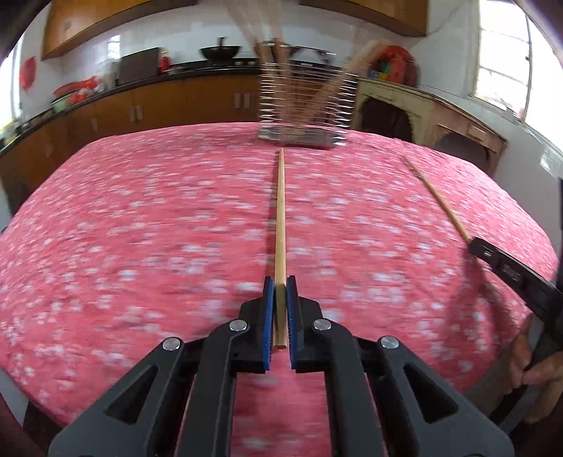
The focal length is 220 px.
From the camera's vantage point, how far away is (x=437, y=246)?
176mm

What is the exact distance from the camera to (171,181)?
0.720 feet

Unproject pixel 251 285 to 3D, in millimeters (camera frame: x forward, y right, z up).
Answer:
(132, -18, -36)

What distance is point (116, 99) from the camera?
0.979m

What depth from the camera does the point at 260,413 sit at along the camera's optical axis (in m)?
0.074

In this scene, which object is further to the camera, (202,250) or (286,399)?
(202,250)

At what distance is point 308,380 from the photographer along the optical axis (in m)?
0.089

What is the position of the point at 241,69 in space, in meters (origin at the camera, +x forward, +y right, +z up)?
(1.079, -0.250, 0.999)

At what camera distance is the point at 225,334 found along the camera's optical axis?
0.232 ft

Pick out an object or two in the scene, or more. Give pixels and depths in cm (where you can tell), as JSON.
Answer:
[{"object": "wooden chopstick", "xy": [280, 218], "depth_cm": 17.5}, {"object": "wire utensil holder", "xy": [304, 105]}]

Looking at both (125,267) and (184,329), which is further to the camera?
(125,267)

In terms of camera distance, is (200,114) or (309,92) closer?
(309,92)

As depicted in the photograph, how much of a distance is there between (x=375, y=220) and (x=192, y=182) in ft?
0.637

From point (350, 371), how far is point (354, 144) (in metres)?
0.399

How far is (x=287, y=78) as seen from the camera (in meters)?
0.265

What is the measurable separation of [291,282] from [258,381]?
0.055 metres

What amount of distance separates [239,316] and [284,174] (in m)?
0.180

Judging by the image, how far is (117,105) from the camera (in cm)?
100.8
